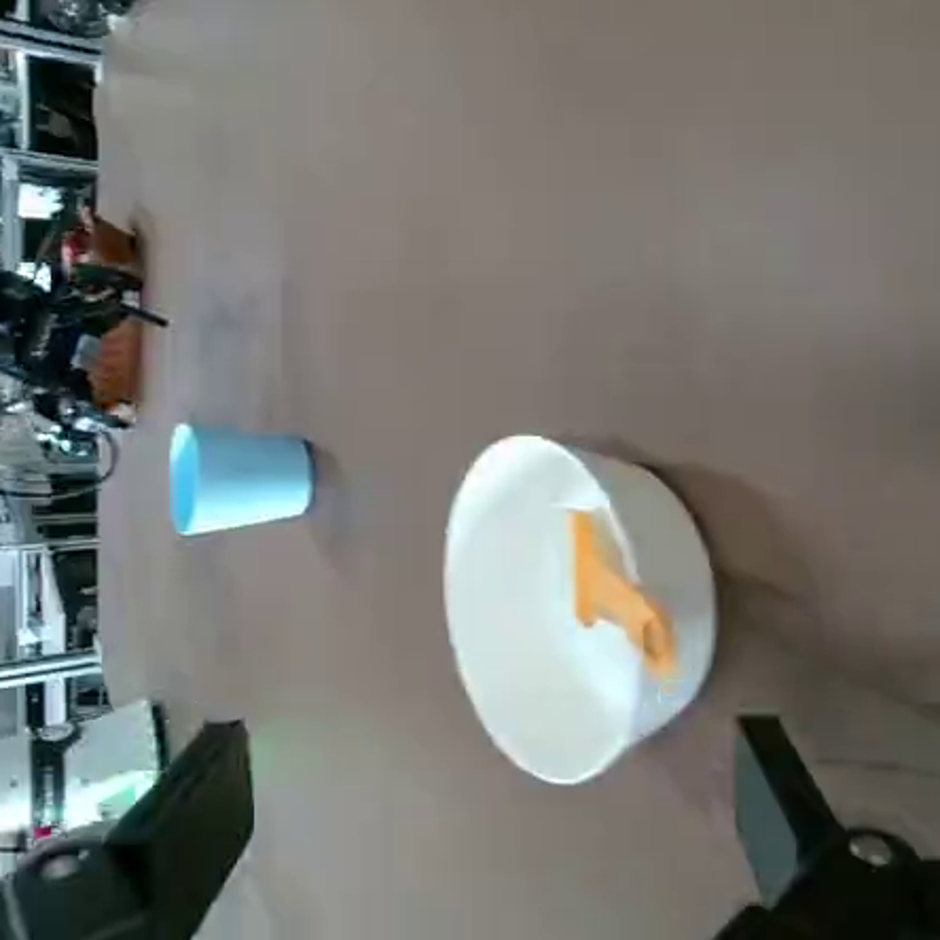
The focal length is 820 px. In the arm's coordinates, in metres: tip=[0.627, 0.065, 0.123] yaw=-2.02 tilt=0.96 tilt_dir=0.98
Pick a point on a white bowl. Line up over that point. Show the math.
White bowl: at (564, 695)
Where the gripper would land: (880, 628)
Gap right in the picture ≈ -0.118 m
Gap up in the picture ≈ -0.043 m
Picture right, in the arm's axes = (cos(yaw), sin(yaw)) = (cos(-2.02), sin(-2.02)) = (-0.434, -0.901)
Picture up, in the arm's axes = (-sin(yaw), cos(yaw)) = (0.901, -0.434)
Move = gap right * picture right + gap up * picture up = -0.118 * (-0.434, -0.901) + (-0.043) * (0.901, -0.434) = (0.012, 0.125) m
New position = tip + move = (0.627, 0.065) + (0.012, 0.125) = (0.639, 0.190) m
Length of the move = sqrt(0.012^2 + 0.125^2) = 0.126 m
Lined up already (within 0.02 m)? 0.126 >= 0.02, so no
